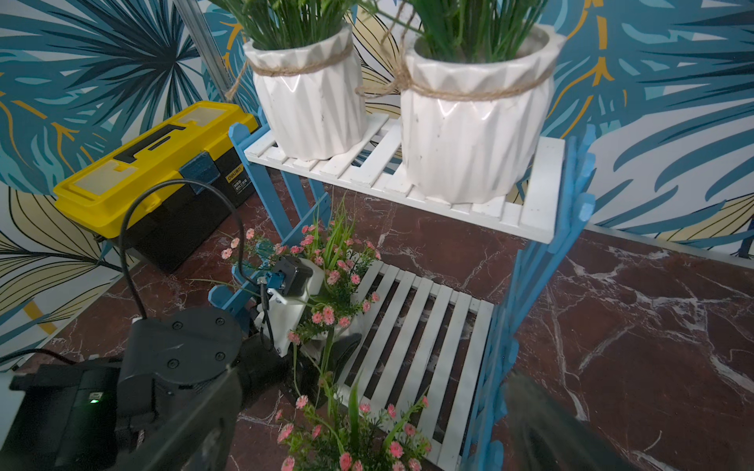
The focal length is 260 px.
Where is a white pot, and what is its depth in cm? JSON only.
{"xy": [315, 112], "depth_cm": 20.4}
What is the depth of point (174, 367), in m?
0.17
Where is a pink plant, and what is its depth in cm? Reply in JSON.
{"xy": [396, 450], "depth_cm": 21.7}
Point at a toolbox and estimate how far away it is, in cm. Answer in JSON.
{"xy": [184, 148], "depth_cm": 50.2}
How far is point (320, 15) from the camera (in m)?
0.18
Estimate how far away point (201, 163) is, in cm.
52.4
